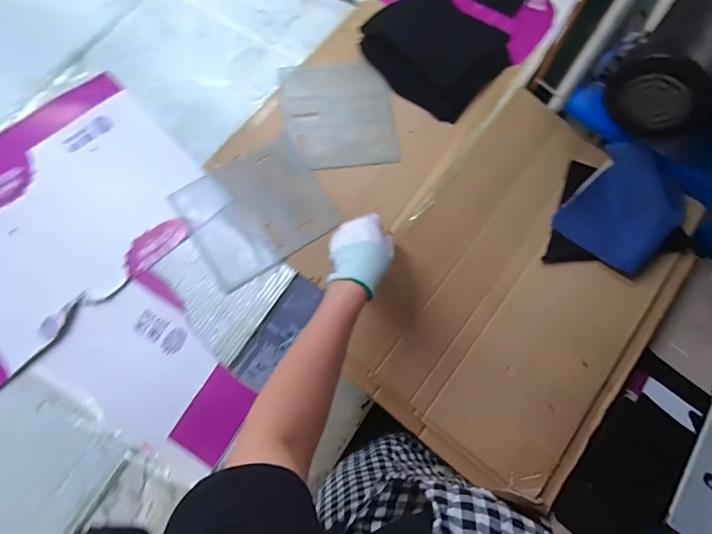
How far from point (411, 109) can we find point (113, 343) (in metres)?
0.614

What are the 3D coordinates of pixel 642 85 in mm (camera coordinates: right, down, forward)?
(628, -398, 813)

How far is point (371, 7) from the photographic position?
29.37 inches

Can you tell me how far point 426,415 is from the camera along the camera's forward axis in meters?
0.550

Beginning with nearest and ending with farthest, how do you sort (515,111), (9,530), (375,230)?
1. (375,230)
2. (9,530)
3. (515,111)

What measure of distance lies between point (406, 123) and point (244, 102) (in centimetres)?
29.8

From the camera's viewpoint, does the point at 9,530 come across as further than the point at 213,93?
No

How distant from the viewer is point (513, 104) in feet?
2.214

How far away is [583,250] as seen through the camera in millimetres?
591

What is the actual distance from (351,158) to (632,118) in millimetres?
685

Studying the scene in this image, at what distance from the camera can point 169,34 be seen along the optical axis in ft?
2.472

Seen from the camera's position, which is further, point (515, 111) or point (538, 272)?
point (515, 111)

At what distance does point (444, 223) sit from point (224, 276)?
357 millimetres

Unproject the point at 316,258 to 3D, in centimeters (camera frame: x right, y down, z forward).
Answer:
(-6.3, -1.4, 62.1)

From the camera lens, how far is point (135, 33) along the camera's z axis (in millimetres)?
757

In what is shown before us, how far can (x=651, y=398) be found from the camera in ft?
1.811

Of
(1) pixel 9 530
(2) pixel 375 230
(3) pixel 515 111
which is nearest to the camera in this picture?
(2) pixel 375 230

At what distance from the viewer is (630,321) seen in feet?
1.799

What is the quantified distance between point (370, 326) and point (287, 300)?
5.48 inches

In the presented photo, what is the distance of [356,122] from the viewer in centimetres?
66.9

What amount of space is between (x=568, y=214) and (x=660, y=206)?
0.125 meters

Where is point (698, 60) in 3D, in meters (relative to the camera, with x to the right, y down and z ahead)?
(0.668, -0.402, 0.718)

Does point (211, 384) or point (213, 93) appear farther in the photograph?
point (213, 93)
